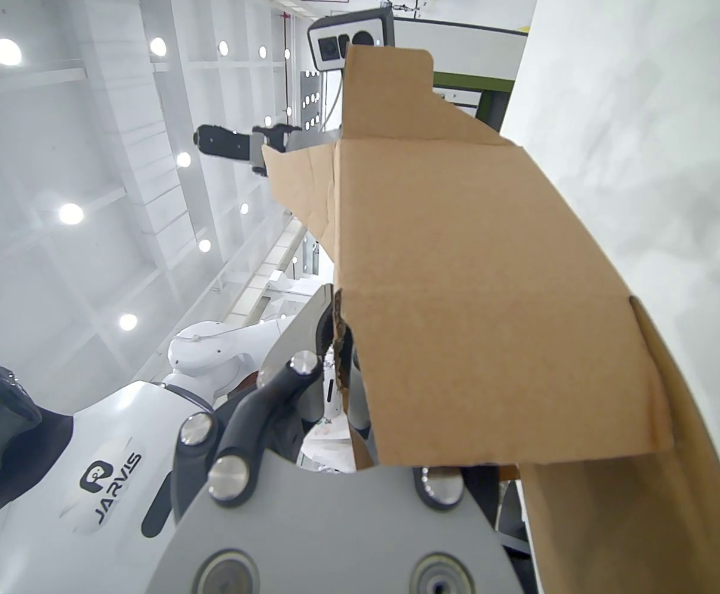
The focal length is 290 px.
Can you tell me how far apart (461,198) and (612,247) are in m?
0.226

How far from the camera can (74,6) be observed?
233.4cm

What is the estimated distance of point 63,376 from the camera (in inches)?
126.02

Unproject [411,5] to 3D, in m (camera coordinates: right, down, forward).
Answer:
(0.810, -4.525, 3.843)

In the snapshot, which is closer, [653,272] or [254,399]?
[254,399]

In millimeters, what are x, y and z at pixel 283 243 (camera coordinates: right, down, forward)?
(-1764, -1267, 6380)

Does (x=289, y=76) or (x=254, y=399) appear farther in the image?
(x=289, y=76)

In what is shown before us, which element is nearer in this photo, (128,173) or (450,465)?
(450,465)

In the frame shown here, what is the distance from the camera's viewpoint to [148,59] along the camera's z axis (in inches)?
129.33

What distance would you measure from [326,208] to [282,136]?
13.8 centimetres

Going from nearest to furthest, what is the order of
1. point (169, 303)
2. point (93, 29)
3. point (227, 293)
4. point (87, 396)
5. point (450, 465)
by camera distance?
point (450, 465) < point (93, 29) < point (87, 396) < point (169, 303) < point (227, 293)

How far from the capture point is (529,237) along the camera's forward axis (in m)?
0.080

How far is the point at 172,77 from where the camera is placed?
12.024ft

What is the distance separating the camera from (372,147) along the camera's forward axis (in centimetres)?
9.7

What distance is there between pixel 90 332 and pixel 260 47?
228.42 inches

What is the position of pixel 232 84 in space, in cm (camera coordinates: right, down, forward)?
(-227.2, -379.4, 455.9)

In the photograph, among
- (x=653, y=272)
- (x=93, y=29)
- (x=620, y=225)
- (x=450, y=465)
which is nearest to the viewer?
(x=450, y=465)

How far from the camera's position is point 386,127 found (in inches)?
3.98

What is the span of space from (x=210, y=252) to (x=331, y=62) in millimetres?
5592

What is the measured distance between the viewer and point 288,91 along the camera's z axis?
572.4 cm

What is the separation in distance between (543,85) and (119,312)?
5.043 meters

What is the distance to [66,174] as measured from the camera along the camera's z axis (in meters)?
2.941

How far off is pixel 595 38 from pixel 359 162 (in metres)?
0.339
